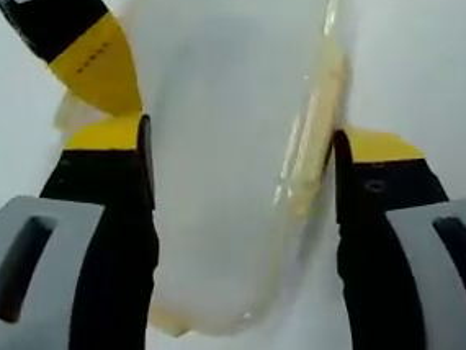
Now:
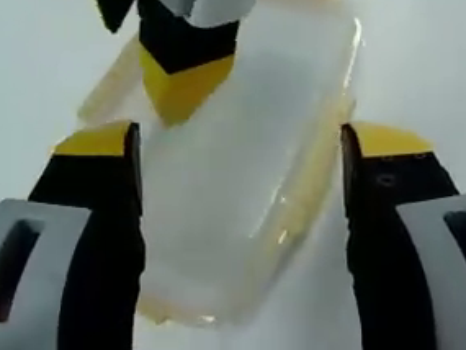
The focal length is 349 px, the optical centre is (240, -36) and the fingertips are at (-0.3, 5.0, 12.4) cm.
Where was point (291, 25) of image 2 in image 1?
out of view
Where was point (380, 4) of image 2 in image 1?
out of view
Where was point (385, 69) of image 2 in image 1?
[373, 13]
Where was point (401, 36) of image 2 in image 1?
out of view
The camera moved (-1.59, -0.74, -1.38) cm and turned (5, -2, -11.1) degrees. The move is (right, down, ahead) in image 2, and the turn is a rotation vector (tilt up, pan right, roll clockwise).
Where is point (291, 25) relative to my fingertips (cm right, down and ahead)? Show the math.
In image 1: out of view, so can't triangulate
Estimated depth ≈ 25.8 cm
Right of the camera ≈ 3.9 cm
Down from the camera ≈ 4.6 cm
From the fingertips = (right, down, depth) - fingertips = (3.9, 4.6, 25.8) - (-0.3, 5.0, 12.4) = (4.2, -0.4, 13.4) cm
Between the fingers? no
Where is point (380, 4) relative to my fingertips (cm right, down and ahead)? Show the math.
In image 1: out of view, so can't triangulate
Estimated depth ≈ 25.6 cm
Right of the camera ≈ 10.9 cm
Down from the camera ≈ 3.1 cm
From the fingertips = (right, down, depth) - fingertips = (10.9, 3.1, 25.6) - (-0.3, 5.0, 12.4) = (11.2, -1.9, 13.2) cm
Between the fingers? no
